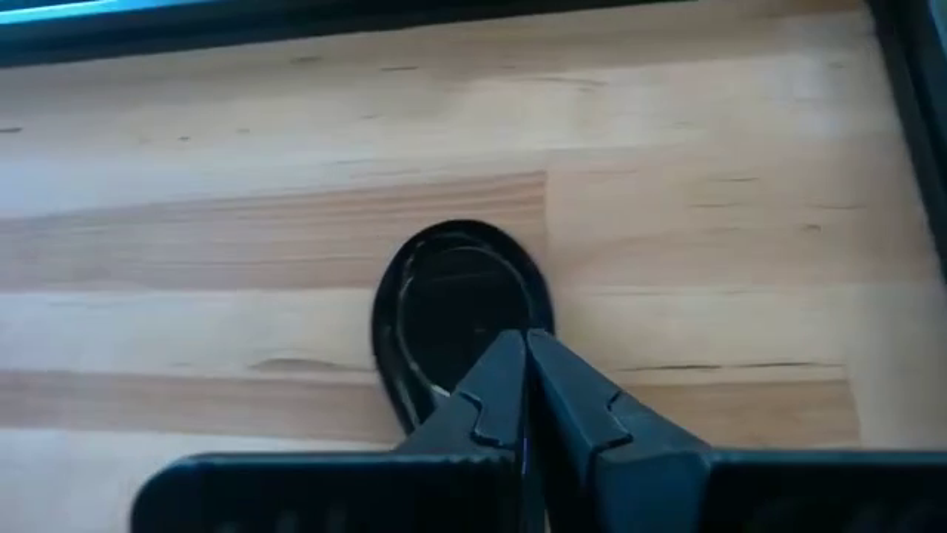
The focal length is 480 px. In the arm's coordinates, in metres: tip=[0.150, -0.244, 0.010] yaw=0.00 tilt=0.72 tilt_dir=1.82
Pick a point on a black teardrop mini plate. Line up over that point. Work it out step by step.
Black teardrop mini plate: pixel (462, 289)
Where the gripper would land: (540, 365)
Offset right in the picture: about -0.019 m
Offset up in the picture: about 0.019 m
Picture right, in the arm's axes = (cos(yaw), sin(yaw)) = (cos(0.00), sin(0.00)) = (1.000, 0.000)
Picture up, in the arm's axes = (-sin(yaw), cos(yaw)) = (0.000, 1.000)
Move = offset right * picture right + offset up * picture up = -0.019 * (1.000, 0.000) + 0.019 * (0.000, 1.000) = (-0.019, 0.019) m
Goal = tip + move = (0.150, -0.244) + (-0.019, 0.019) = (0.131, -0.225) m
Distance to move = sqrt((-0.019)^2 + 0.019^2) = 0.027 m
Already lined up (within 0.02 m)? 0.027 >= 0.02, so no
